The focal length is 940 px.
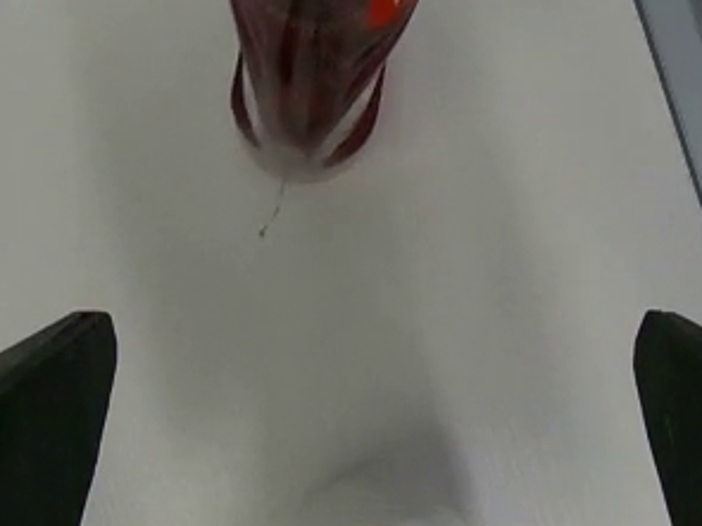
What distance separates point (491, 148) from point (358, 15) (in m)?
0.170

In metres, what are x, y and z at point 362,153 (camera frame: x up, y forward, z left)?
(0.045, 0.381, -0.005)

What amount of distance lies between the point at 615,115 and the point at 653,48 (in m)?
0.039

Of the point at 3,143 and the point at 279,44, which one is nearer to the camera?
the point at 279,44

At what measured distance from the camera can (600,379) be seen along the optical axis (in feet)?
1.242

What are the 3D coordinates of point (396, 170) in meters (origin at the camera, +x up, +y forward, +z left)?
(0.038, 0.381, -0.019)

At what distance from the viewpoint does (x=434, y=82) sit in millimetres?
384

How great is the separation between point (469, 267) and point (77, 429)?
0.259 meters

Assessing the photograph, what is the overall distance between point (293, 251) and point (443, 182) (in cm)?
6.7

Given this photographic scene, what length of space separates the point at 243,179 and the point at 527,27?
0.135 meters

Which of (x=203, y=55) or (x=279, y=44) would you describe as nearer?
(x=279, y=44)

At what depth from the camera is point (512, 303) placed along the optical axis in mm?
379

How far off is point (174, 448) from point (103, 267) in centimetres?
7.6

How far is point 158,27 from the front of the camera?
380 mm

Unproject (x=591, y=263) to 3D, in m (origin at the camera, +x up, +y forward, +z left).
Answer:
(0.000, 0.381, -0.099)

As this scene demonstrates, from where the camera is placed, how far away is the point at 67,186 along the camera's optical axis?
37.4 cm

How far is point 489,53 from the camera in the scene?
1.266 feet

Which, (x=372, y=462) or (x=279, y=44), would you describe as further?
(x=372, y=462)

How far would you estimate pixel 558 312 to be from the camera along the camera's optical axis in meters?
0.379

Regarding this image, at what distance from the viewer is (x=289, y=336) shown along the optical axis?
0.374 m

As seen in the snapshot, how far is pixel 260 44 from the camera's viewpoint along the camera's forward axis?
0.791 feet
